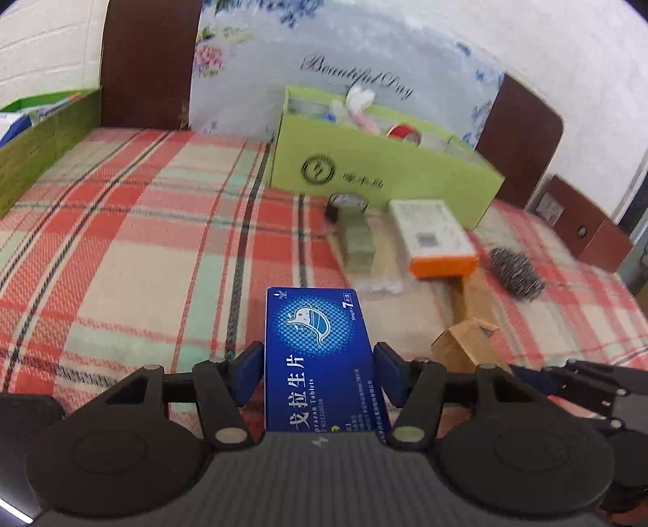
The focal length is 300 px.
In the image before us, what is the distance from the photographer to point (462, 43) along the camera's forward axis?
1.080ft

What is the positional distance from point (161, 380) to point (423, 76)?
485 millimetres

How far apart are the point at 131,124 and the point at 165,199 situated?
0.834 feet

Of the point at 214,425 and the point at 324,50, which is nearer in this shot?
the point at 214,425

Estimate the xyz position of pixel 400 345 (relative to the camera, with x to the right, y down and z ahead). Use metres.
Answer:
(0.060, 0.053, 0.212)

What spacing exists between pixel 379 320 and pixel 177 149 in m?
0.320

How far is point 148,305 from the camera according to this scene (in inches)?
7.04

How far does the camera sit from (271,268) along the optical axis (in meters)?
0.234

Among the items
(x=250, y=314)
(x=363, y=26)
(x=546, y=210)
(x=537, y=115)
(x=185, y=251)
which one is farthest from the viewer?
(x=546, y=210)

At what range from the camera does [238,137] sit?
0.418m

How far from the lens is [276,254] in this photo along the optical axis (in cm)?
24.6

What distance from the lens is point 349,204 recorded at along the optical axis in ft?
0.965

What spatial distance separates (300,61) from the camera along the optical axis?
34.4cm

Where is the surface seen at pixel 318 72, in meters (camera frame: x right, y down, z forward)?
(-0.002, -0.285, 0.358)

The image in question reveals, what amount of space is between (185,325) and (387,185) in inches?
9.76

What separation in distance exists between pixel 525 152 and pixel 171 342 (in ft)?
2.119

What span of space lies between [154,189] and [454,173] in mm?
325

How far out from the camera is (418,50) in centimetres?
33.7

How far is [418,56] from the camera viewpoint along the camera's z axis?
13.54 inches

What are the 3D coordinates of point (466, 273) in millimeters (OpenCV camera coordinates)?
(134, -1, 253)

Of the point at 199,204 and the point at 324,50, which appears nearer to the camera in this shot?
the point at 199,204

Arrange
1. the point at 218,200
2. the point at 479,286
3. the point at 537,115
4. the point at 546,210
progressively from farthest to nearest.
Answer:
the point at 546,210 → the point at 537,115 → the point at 218,200 → the point at 479,286
